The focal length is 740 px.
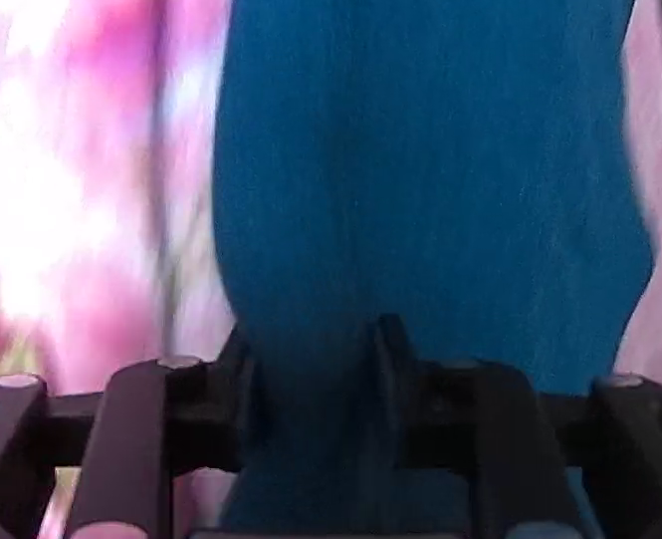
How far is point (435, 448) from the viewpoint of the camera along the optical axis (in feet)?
0.33

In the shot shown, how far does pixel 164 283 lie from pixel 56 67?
4.9cm

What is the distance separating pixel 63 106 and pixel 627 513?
12.3cm

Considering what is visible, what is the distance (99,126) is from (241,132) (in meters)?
0.03

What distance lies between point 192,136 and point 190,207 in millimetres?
15

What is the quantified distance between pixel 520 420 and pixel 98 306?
91 millimetres

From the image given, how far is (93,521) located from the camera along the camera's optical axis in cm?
6.7

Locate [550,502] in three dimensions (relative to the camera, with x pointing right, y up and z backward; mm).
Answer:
(22, -24, -70)

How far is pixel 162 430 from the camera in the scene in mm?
85

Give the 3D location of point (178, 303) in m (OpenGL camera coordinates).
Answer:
(-0.031, -0.007, -0.153)

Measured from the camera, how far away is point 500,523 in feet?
0.22

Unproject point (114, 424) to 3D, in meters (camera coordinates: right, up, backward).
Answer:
(-0.025, -0.019, -0.085)

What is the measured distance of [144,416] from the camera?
88 millimetres

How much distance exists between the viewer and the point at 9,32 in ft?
0.44

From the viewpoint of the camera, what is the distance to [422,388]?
0.11 m

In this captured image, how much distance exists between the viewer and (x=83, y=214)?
14.3cm

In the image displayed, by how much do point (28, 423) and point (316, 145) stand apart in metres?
0.09

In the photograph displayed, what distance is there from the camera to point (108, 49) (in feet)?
0.47
